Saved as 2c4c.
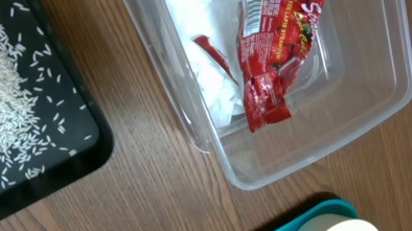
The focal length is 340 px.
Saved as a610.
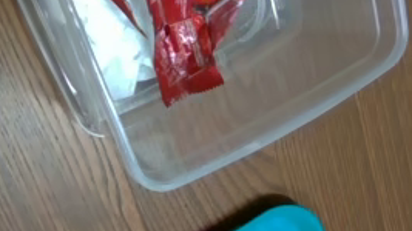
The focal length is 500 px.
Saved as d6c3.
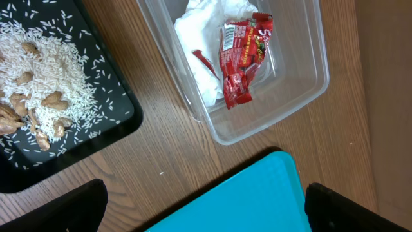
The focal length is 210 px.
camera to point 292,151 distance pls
~43.5 cm
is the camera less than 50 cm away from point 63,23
Yes
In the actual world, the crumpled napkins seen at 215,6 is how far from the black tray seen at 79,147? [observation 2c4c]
~16.9 cm
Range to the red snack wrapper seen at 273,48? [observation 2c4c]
~28.7 cm
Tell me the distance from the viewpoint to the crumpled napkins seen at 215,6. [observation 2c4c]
~28.9 cm
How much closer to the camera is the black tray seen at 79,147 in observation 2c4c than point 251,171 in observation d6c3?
10.3 cm
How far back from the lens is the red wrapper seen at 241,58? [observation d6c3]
~28.3 cm
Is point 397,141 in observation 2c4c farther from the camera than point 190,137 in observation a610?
Yes
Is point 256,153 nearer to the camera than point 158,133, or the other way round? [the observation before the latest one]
Point 158,133
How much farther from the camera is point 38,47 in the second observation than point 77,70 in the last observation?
4.1 cm
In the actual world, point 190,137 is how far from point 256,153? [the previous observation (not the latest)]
~12.0 cm
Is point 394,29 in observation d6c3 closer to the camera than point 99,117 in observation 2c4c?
No
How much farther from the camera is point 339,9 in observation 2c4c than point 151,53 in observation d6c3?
5.0 cm
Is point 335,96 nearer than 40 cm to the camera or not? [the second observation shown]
Yes
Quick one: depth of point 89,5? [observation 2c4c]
~29.0 cm
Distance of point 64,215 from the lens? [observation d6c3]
~6.8 cm
